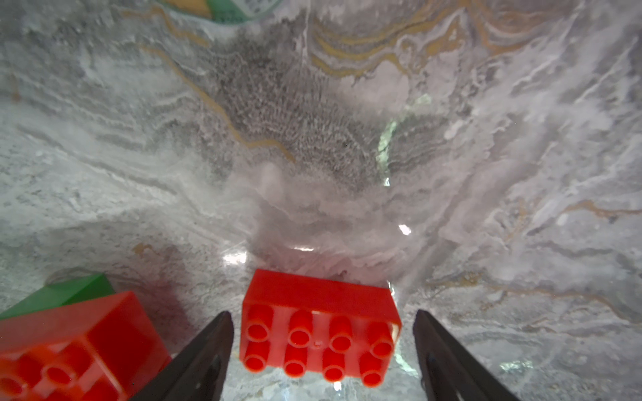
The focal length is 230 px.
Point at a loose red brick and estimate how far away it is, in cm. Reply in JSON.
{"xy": [320, 326], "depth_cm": 8.9}
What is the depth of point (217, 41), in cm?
7.5
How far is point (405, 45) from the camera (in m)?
0.08
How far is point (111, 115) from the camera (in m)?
0.08
